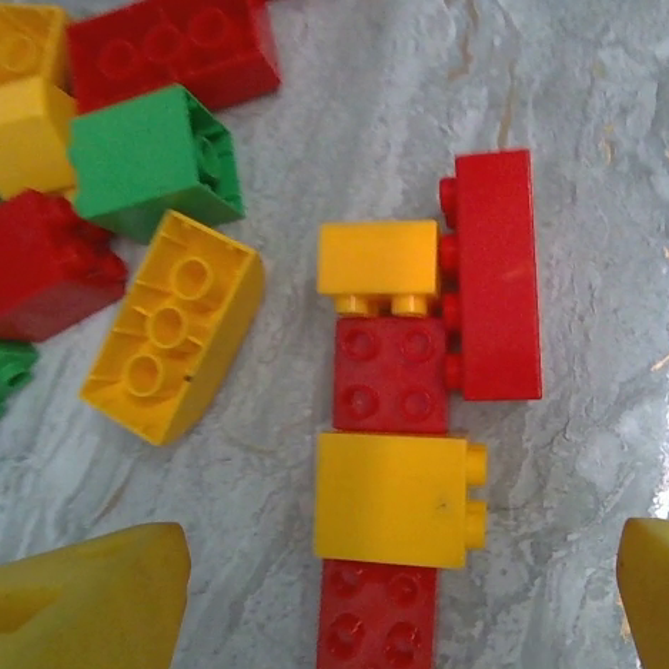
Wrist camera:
Query: How wide must the gripper open to fit around the yellow lego seen at (398, 499) in mm? Just the number.
Result: 44
